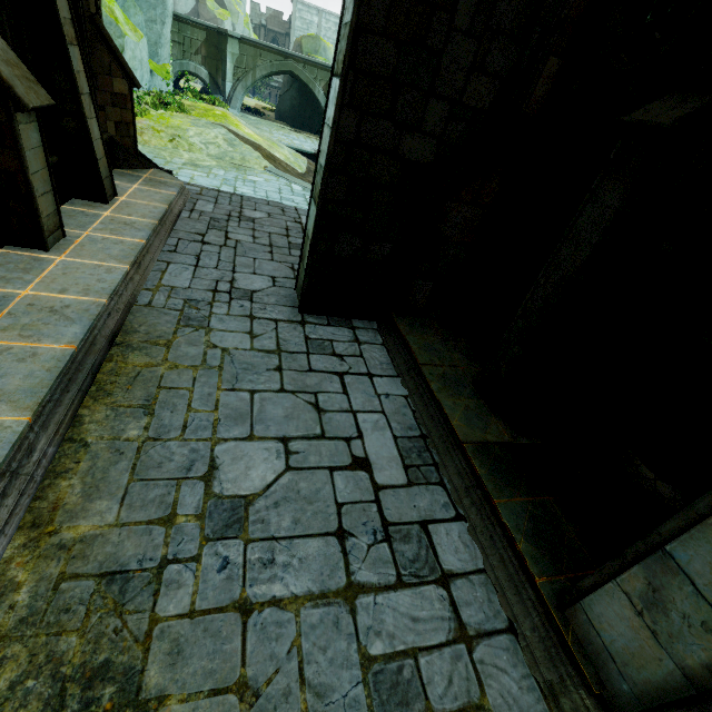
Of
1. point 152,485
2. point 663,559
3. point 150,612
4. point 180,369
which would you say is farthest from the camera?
point 180,369

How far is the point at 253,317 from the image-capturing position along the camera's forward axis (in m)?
6.17

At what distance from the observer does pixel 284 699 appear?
98.3 inches

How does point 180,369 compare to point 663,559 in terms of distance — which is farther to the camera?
point 180,369

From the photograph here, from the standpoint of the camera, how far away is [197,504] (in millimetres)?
3414

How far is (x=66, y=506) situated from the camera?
3121 mm

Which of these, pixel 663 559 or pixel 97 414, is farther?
pixel 97 414

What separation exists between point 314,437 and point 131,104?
410 inches

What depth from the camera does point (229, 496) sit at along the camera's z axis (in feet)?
11.7

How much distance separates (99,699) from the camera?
2.29 m

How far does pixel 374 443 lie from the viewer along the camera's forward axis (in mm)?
4586

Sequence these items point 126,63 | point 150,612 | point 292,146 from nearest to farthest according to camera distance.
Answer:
point 150,612 < point 126,63 < point 292,146

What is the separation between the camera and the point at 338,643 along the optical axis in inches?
111

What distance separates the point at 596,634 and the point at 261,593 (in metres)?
2.77

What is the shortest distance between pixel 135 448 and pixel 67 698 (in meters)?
1.95

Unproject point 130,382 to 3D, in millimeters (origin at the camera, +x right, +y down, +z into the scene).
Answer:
(-2773, 322, 4383)

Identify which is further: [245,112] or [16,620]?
[245,112]

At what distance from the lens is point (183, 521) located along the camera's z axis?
326 cm

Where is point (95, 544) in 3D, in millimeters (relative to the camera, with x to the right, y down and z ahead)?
(-2164, 1564, 2953)

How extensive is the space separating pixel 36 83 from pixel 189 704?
24.1ft

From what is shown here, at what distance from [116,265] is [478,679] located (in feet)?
23.2

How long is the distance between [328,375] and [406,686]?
3.61 metres

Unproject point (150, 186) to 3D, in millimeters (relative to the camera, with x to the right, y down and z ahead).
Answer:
(-5347, -4419, 9273)
